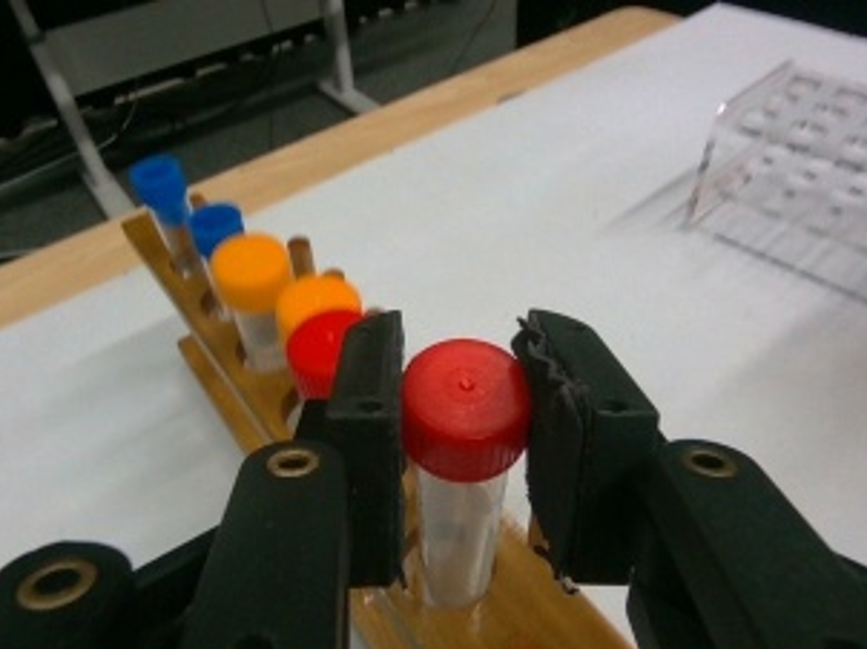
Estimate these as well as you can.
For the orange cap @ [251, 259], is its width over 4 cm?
No.
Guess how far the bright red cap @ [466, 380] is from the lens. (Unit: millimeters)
Approx. 93 mm.
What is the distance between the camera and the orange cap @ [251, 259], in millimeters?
Approx. 165 mm.
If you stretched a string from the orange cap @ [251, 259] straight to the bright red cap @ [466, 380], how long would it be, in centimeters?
Approx. 9.2 cm.
